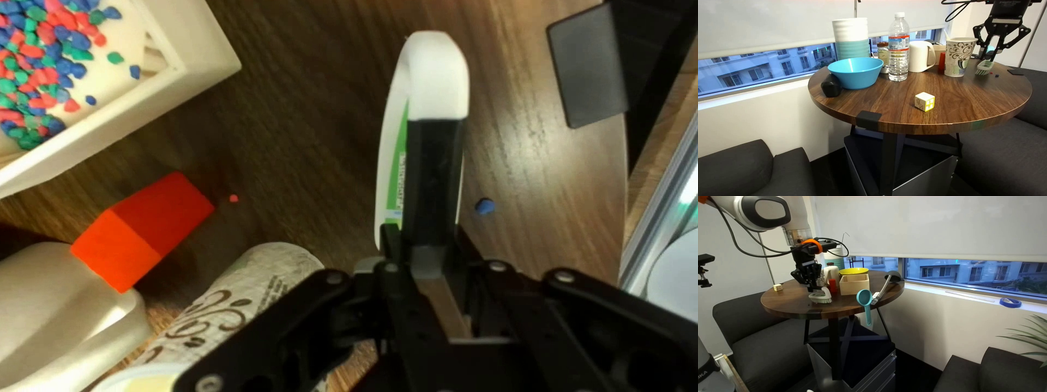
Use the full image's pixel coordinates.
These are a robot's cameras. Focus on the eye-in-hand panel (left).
[request] What's the camera depth reading for the brush near <437, 75> (cm)? Just the number.
[reply] 12.4
[request] How far is pixel <610, 74> from where the picture was taken (cm)? Just the number.
[reply] 18.3
[request] What's the range from the camera to pixel <595, 192> (cm)? Just the number.
[reply] 20.7
[request] Quick one: depth of pixel <273, 291> (cm)? Just the number.
[reply] 17.1
[request] I want to know how far pixel <176, 348> is from the camera. (Unit: cm) Just the number.
[reply] 12.8
[request] Which one's nearer, pixel <222, 182> or pixel <204, 82>?
[reply] pixel <204, 82>
